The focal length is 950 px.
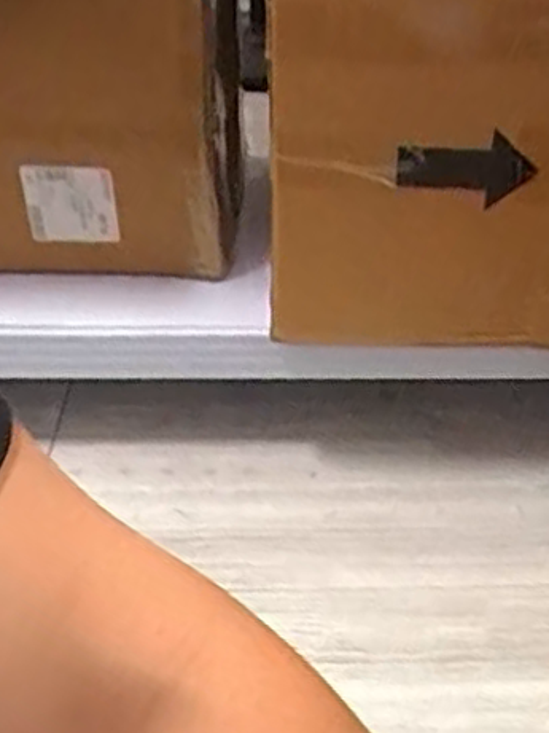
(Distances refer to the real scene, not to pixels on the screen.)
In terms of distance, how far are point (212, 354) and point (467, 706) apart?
0.371 metres

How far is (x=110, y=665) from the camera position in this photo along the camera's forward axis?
0.242 m

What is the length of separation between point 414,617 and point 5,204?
508mm

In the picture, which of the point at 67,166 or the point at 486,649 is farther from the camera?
the point at 67,166

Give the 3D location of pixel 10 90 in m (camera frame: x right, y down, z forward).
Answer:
(-0.222, -0.233, 0.836)

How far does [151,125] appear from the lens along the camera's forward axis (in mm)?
824

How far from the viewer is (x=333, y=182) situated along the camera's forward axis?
2.376ft

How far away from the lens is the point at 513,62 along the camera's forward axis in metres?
0.682

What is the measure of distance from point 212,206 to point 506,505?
38.1cm

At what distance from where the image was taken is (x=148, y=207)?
2.860ft

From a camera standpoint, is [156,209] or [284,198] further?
[156,209]

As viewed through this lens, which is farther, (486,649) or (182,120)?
(182,120)

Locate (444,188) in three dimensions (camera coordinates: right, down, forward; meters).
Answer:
(0.128, -0.133, 0.712)

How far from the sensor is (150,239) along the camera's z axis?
89.3 centimetres

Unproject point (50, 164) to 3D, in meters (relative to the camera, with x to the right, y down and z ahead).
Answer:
(-0.194, -0.175, 0.855)

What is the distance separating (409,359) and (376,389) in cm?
13.8

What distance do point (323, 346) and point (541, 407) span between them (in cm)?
26.2

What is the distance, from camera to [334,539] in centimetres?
82.2

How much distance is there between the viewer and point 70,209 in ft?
2.889

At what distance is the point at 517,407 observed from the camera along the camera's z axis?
3.119ft

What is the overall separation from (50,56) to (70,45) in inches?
0.85
